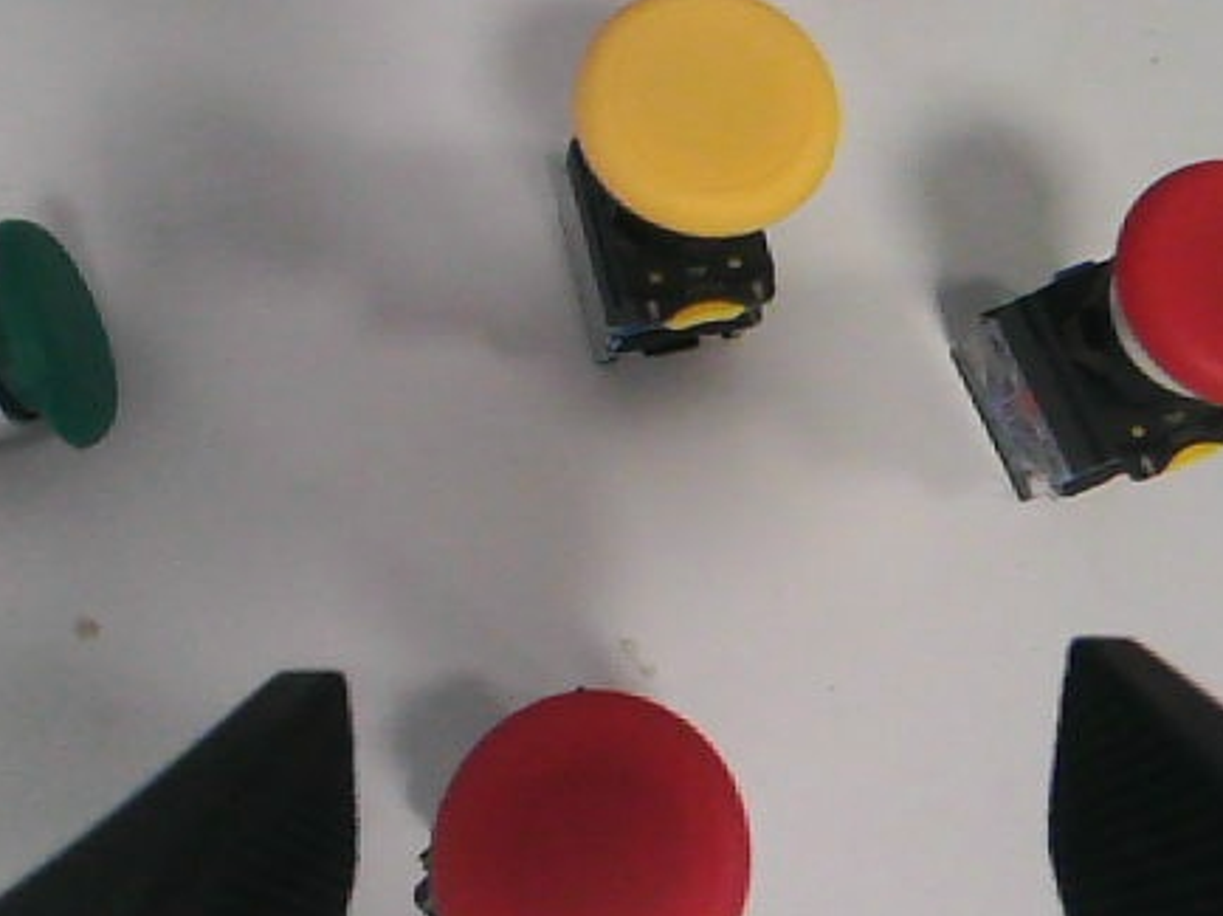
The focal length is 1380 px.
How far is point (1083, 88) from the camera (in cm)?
30.1
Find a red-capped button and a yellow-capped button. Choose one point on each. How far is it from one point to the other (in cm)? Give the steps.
Red-capped button: pixel (590, 844), depth ≈ 17.5 cm
Yellow-capped button: pixel (708, 116), depth ≈ 20.4 cm
Gap across the image ≈ 9.9 cm
Depth gap = 20.4 - 17.5 = 2.9 cm
Distance = √(gap across the image² + depth gap²) = √(9.9² + 2.9²) = 10.3 cm
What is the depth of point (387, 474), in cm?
25.6
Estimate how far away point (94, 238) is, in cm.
25.8
